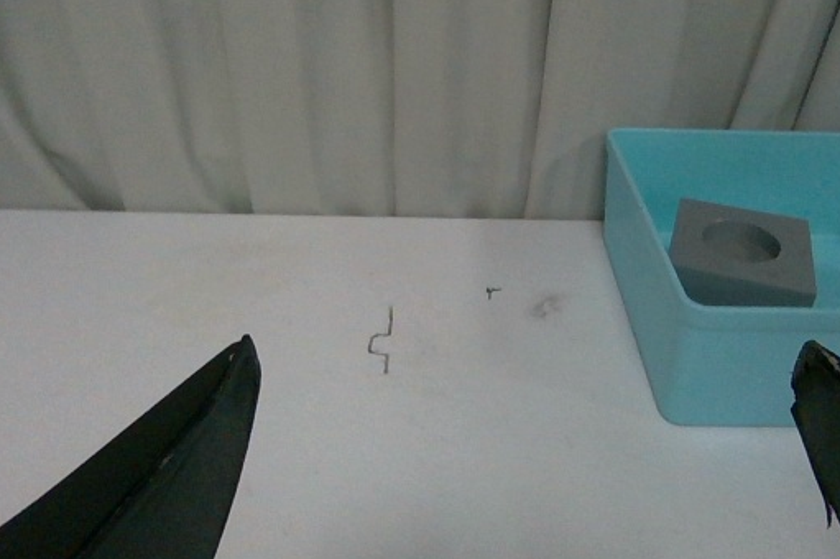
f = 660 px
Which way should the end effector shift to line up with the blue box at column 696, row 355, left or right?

right

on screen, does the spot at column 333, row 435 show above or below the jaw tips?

below

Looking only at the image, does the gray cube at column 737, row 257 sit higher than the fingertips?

yes

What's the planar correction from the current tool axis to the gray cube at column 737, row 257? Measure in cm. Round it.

right: 18cm and down: 18cm

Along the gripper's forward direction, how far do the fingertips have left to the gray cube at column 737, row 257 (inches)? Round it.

~11in

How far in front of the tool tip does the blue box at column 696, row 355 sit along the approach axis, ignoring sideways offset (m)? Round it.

~0.20m

